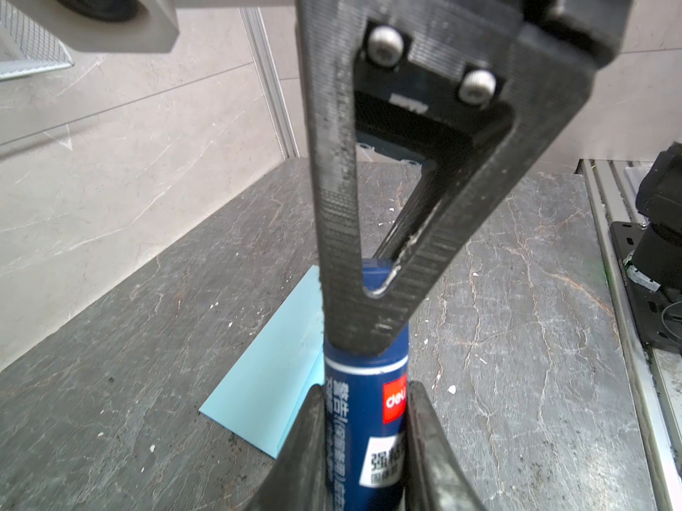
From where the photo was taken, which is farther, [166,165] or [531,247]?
[166,165]

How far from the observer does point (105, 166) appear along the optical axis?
0.51 m

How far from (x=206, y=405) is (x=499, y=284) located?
37.0 centimetres

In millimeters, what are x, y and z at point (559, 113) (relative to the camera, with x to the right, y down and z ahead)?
(48, -29, 57)

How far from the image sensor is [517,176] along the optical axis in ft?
0.20

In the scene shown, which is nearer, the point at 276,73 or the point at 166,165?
the point at 166,165

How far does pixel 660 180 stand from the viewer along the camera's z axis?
247mm

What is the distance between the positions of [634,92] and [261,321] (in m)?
0.70

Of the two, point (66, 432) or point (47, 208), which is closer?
point (66, 432)

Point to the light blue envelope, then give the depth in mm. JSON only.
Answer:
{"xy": [268, 375], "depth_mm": 335}

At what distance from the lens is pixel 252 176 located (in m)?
0.78

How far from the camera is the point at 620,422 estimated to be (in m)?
0.23

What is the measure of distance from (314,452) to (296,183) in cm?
66.1

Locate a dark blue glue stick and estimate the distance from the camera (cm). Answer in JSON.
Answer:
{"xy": [366, 420], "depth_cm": 7.5}

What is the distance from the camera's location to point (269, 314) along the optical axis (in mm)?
405

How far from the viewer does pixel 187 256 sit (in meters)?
0.55

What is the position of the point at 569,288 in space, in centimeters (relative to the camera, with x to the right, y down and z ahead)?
(28.4, 3.8, 33.1)

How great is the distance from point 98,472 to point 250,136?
0.66 meters

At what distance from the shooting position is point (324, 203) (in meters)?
0.06
